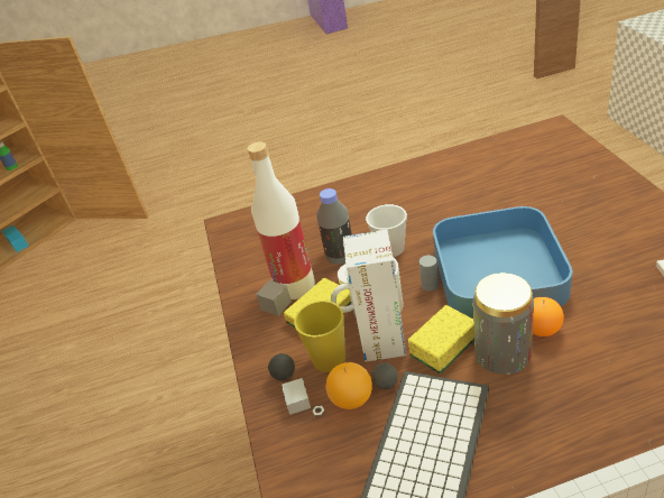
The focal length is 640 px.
Input: Does the camera see the jar at pixel [503, 323] from a shorter distance than the bottle at pixel [333, 226]?
Output: yes
Input: Between point [325, 240] and point [540, 321], which is nearer the lens?
Output: point [540, 321]
Input: Tell me which of point [435, 182] and the ball at pixel [282, 367] is more distant from the lens.
Output: point [435, 182]
Input: Say the depth of the block at pixel [274, 297]. I need it in cm.
Output: 112.4 cm
Input: Depth reading at point [330, 229] (cm)?
Output: 117.5 cm
